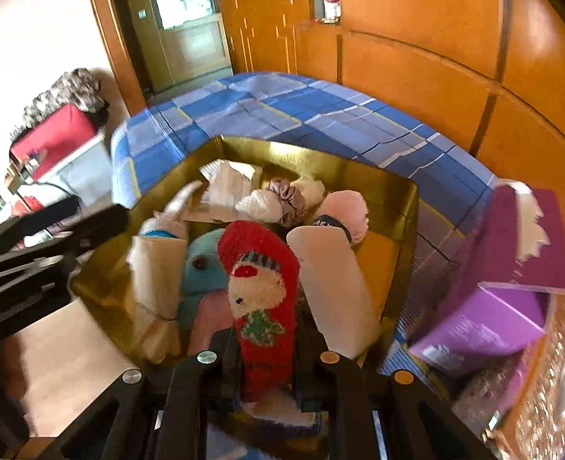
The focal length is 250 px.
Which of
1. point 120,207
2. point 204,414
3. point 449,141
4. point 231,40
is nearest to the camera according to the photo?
point 204,414

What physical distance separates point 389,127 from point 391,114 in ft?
0.205

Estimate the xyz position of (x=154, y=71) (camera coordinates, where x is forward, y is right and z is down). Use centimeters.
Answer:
(239.9, -161.6, -210.4)

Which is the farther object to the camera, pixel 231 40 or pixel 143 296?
pixel 231 40

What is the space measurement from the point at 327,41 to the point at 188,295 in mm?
677

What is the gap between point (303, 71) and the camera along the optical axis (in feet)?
2.174

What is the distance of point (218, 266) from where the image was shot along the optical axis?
0.551 ft

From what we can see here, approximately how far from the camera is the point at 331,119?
1.401 ft

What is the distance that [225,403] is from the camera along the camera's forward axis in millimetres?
60

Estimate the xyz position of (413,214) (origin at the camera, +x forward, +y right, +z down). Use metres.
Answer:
(0.217, 0.129, -0.017)

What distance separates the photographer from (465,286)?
0.381 ft

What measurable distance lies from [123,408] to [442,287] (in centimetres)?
22.7

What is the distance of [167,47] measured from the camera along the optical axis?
2.282 meters

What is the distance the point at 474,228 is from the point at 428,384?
134 mm

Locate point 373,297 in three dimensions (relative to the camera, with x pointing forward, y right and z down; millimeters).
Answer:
(211, 85, 61)

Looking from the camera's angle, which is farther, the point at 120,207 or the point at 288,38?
the point at 288,38

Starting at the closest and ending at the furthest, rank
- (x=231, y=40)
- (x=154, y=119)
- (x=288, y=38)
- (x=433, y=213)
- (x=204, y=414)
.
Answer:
(x=204, y=414)
(x=433, y=213)
(x=154, y=119)
(x=288, y=38)
(x=231, y=40)

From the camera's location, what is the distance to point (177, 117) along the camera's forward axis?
50.7cm

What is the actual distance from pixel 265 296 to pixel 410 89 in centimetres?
54.0

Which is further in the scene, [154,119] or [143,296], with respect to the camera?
[154,119]

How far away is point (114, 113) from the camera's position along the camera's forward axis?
47.22 inches

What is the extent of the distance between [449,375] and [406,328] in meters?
0.064

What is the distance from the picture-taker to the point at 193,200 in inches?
10.28
